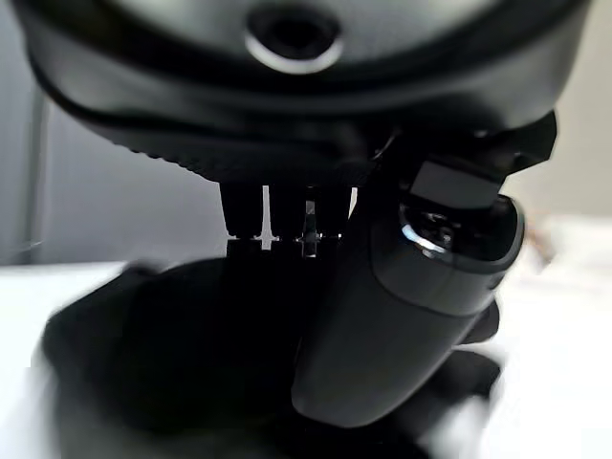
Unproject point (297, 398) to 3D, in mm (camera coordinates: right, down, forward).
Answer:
(-9, 63, 115)

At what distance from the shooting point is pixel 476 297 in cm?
7.8

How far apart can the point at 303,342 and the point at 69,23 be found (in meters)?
0.103

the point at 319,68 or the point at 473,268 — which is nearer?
the point at 319,68

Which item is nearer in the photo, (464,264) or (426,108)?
(426,108)

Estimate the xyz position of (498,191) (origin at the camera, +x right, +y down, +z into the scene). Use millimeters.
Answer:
(46, -13, 75)

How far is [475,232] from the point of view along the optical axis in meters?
0.076

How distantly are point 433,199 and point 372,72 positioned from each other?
40 mm

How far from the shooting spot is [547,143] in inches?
2.75

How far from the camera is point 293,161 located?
0.063 metres

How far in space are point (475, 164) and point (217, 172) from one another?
64 millimetres

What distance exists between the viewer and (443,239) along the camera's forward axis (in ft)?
0.235

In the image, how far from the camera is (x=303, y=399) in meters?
0.112

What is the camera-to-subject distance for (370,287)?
8.2 centimetres

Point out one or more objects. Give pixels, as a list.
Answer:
- dark cloth (171, 354)

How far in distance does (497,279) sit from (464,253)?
14 millimetres

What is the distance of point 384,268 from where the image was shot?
7.8cm
